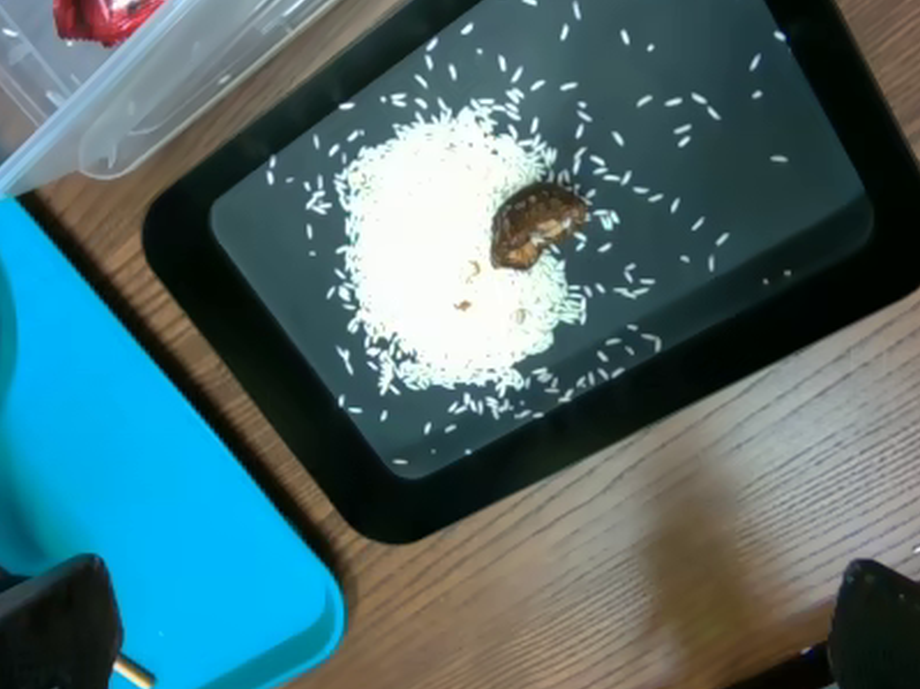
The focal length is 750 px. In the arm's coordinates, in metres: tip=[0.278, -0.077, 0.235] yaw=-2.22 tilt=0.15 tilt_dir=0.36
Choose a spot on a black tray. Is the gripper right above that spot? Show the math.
Black tray: pixel (796, 173)
Where the gripper would land: (544, 226)
Offset right in the picture ≈ 0.099 m
Offset up in the picture ≈ 0.020 m
Picture right, in the arm's axes = (cos(yaw), sin(yaw)) = (cos(-2.22), sin(-2.22)) = (-0.605, -0.797)
Picture up, in the arm's axes = (-sin(yaw), cos(yaw)) = (0.797, -0.605)
Move = offset right · picture right + offset up · picture up = 0.099 · (-0.605, -0.797) + 0.020 · (0.797, -0.605) = (-0.044, -0.091) m
New position = tip + move = (0.278, -0.077) + (-0.044, -0.091) = (0.234, -0.168) m
Distance to move = √((-0.044)² + (-0.091)²) = 0.101 m
Lined up (within 0.02 m)? 0.101 ≥ 0.02, so no
